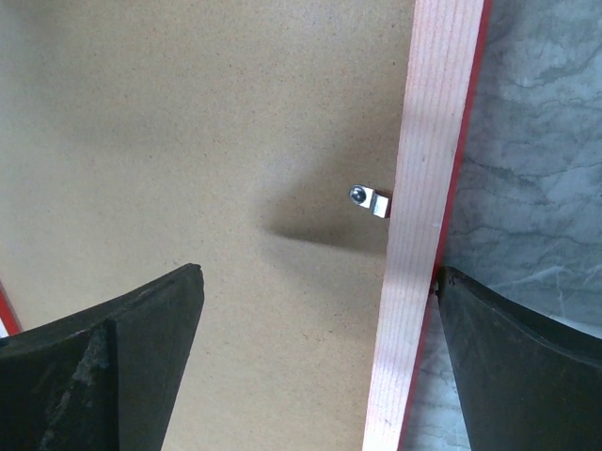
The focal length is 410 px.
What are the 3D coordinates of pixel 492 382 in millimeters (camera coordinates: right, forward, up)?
(46, 95, -38)

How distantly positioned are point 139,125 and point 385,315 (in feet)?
0.43

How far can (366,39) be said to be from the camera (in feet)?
0.40

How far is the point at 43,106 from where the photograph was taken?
20.6 centimetres

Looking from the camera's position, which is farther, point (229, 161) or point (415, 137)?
point (229, 161)

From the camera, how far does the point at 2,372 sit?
6.4 centimetres

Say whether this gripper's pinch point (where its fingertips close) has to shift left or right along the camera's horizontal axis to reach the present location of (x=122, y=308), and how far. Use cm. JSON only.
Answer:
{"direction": "left", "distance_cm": 5.0}

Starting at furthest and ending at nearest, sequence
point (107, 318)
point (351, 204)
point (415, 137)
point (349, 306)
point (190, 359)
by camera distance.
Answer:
1. point (190, 359)
2. point (349, 306)
3. point (351, 204)
4. point (415, 137)
5. point (107, 318)

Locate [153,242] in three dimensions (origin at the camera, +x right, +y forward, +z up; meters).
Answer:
(-0.074, 0.213, -0.009)

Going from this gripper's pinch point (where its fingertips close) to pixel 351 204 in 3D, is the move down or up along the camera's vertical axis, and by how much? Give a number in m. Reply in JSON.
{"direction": "up", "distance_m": 0.026}

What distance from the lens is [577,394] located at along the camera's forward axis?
60 millimetres

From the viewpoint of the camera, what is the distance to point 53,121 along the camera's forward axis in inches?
8.20

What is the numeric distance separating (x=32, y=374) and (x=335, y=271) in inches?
4.37

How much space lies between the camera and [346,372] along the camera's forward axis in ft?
0.61

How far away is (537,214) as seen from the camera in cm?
12.2

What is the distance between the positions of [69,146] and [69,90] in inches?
1.20

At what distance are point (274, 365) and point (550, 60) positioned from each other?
0.18m

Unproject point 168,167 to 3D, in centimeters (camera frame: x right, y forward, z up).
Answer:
(-5.7, 18.3, 2.5)

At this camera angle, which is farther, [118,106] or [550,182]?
[118,106]

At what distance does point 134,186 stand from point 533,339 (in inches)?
7.09

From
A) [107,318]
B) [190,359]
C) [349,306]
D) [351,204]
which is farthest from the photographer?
[190,359]

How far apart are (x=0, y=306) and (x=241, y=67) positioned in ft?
1.05

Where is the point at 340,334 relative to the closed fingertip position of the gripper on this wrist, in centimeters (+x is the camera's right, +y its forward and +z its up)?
(1.1, 2.9, -3.0)

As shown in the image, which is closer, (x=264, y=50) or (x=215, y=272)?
(x=264, y=50)

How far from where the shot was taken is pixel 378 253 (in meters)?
0.15

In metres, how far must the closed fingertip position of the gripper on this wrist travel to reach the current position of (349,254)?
0.02

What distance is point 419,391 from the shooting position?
7.11 inches
